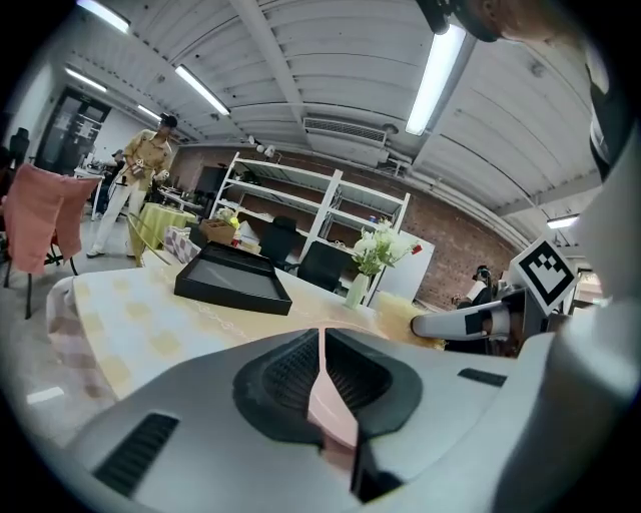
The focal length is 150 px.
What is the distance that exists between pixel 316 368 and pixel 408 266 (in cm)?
201.5

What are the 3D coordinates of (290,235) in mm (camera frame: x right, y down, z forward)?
(-361, -246, 1847)

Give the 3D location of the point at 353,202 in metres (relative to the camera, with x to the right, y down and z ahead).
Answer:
(0.554, -0.891, 2.436)

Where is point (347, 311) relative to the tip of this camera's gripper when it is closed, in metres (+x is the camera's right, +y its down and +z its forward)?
(0.079, 0.126, 0.360)

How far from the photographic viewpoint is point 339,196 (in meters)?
2.452

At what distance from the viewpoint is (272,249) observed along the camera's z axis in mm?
1769

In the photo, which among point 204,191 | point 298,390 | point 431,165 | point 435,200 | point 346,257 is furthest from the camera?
point 204,191

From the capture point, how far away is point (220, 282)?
0.308 m

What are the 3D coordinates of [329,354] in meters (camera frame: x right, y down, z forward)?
(0.006, 0.071, 0.097)

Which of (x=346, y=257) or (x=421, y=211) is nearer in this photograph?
(x=346, y=257)

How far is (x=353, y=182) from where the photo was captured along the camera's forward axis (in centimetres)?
247.4

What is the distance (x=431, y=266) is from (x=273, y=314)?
2775 mm

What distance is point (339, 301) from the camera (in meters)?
0.537

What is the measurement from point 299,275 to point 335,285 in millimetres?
410

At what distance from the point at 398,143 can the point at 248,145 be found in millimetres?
3063

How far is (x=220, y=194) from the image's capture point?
2343mm

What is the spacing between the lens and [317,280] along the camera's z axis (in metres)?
1.657

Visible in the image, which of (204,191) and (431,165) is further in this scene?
(204,191)

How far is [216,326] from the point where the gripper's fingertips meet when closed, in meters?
0.187

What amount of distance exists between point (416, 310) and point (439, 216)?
2.903 metres

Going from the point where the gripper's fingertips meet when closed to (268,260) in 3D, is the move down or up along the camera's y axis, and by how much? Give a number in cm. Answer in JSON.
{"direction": "up", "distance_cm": 3.8}

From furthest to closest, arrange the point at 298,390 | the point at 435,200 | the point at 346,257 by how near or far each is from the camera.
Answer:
the point at 435,200, the point at 346,257, the point at 298,390

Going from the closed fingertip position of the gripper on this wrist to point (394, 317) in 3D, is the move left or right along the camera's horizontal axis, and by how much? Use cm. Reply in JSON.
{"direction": "right", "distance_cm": 8.8}

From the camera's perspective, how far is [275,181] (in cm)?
271.2

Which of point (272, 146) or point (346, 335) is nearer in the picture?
point (346, 335)

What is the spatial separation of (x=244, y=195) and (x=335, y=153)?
1.972 meters

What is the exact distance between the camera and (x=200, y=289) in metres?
0.215
